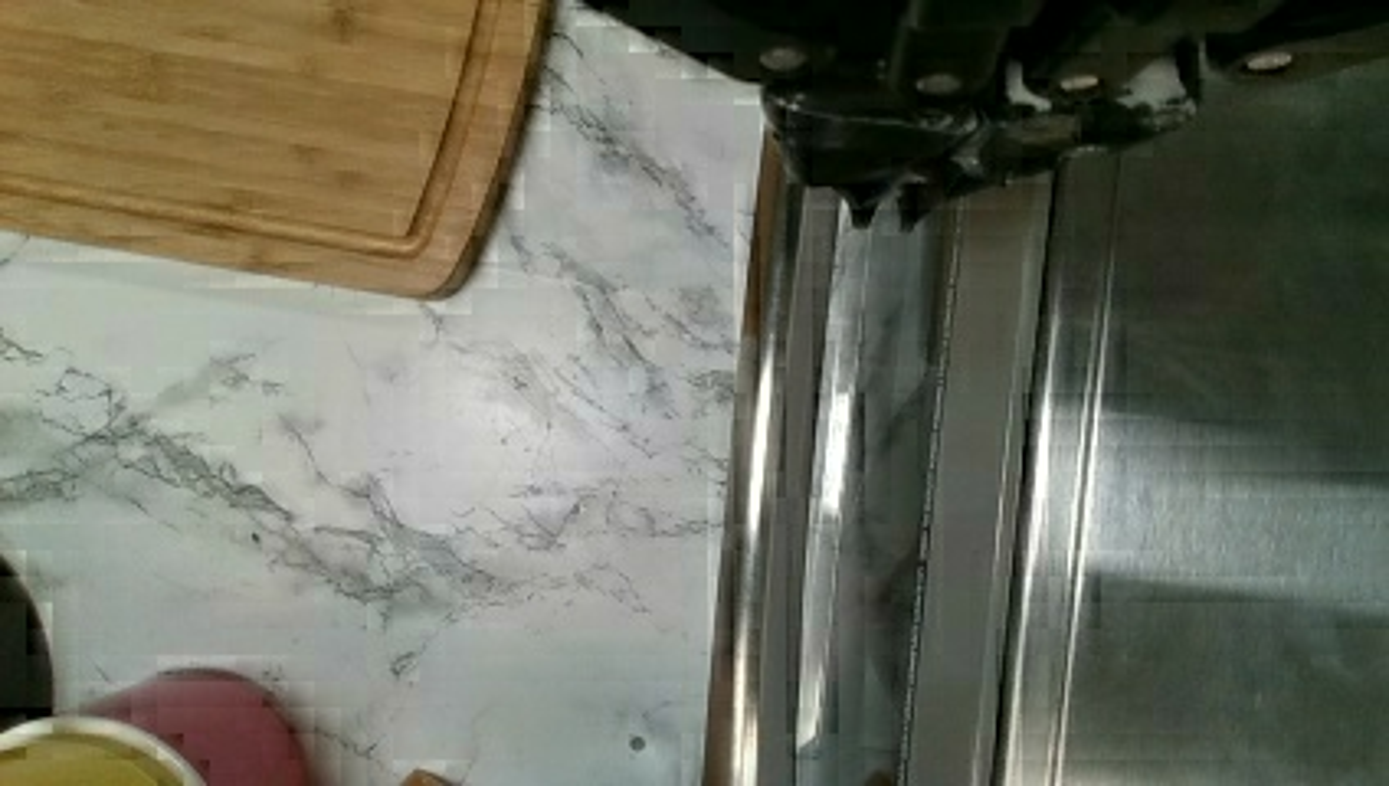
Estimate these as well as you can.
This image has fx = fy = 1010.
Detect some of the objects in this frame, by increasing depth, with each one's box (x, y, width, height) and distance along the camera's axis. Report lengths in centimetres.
- red round object: [82, 668, 229, 118], 39.2 cm
- wooden cutting board: [0, 0, 547, 298], 41.7 cm

